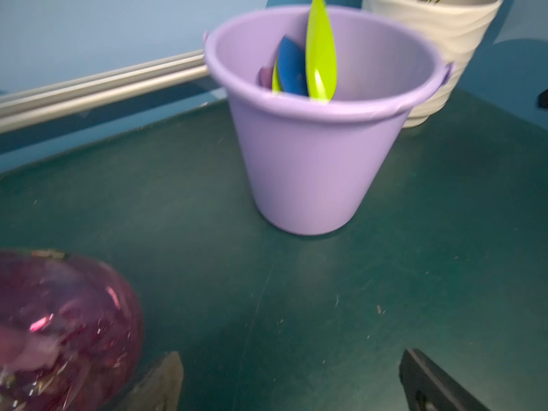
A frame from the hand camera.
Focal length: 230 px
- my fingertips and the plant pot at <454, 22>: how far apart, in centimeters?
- 42.1 cm
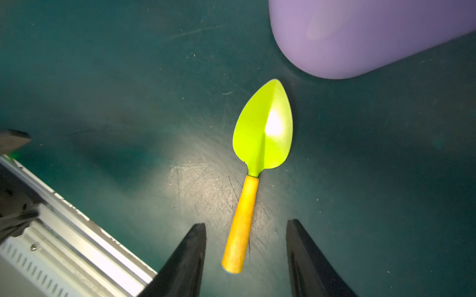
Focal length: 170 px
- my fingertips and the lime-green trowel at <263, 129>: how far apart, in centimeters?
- 13.2 cm
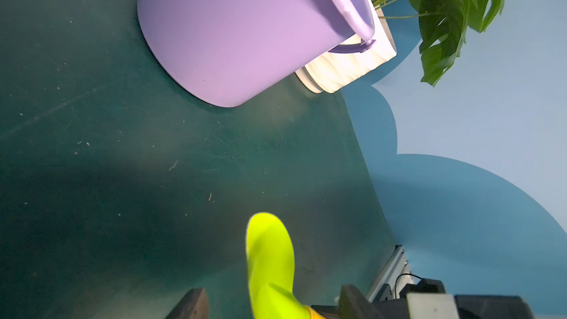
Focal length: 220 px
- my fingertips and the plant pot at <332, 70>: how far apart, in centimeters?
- 42.9 cm
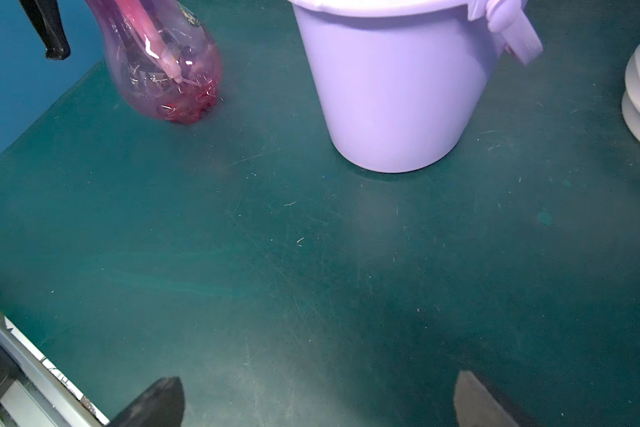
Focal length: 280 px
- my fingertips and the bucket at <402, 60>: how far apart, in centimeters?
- 20.0 cm
